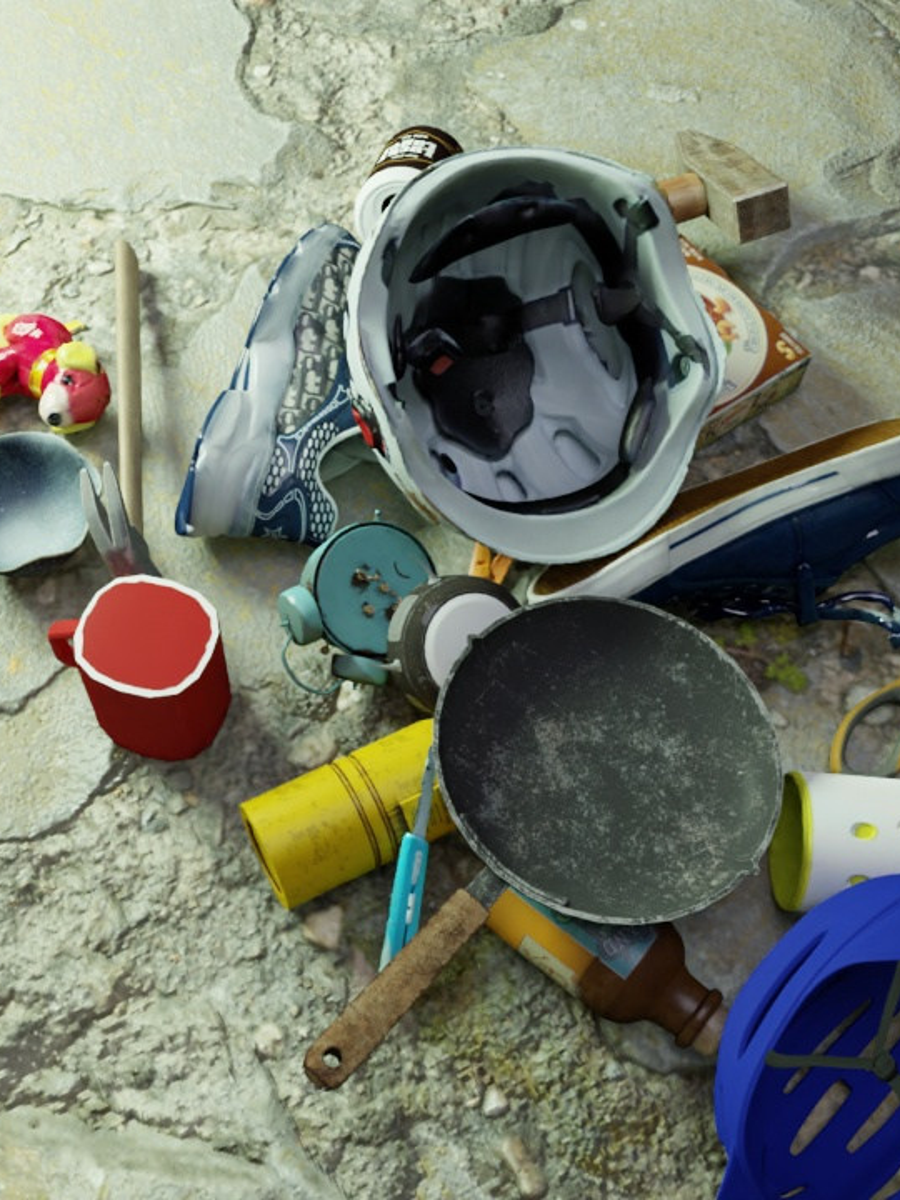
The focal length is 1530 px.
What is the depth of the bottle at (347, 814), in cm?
92.5
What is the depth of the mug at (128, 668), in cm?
95.6
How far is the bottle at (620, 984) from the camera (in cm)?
88.1
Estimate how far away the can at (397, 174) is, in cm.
113.3
